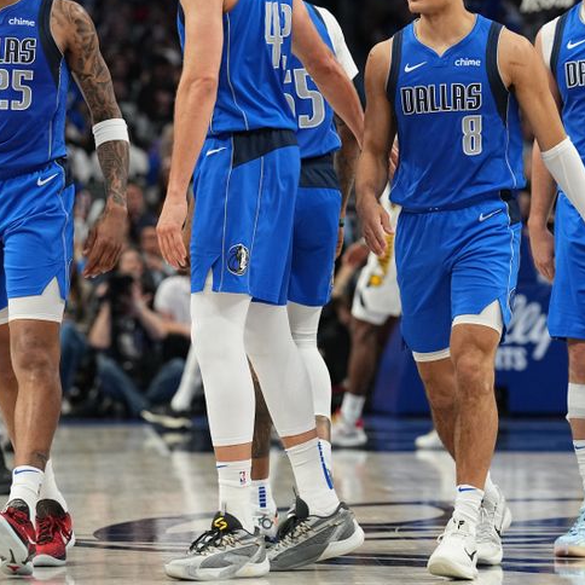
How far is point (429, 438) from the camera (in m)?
20.703
